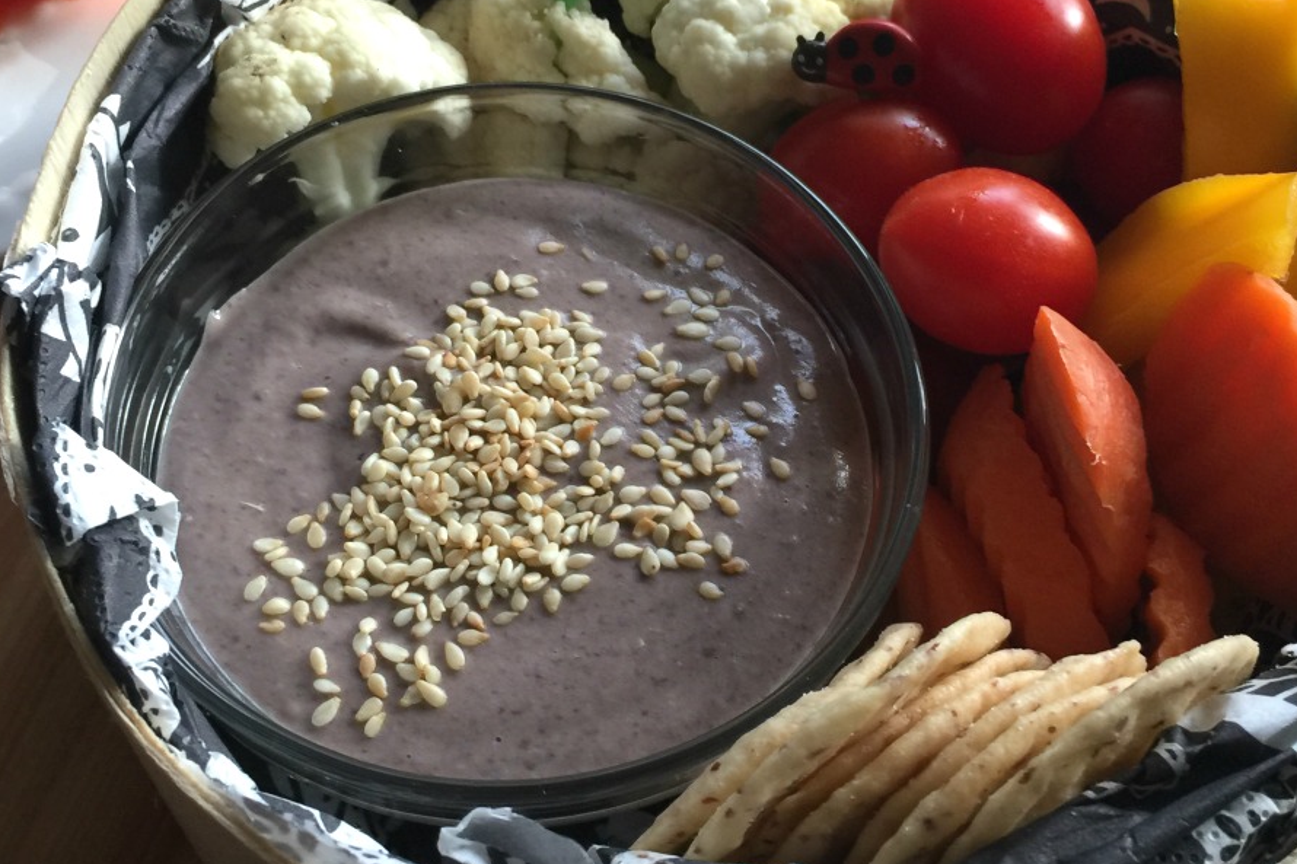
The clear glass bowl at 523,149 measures 11.0 cm across.
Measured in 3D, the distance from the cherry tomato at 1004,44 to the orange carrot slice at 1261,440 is 7.5 cm.
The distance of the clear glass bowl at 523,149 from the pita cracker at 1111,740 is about 14.4 cm.
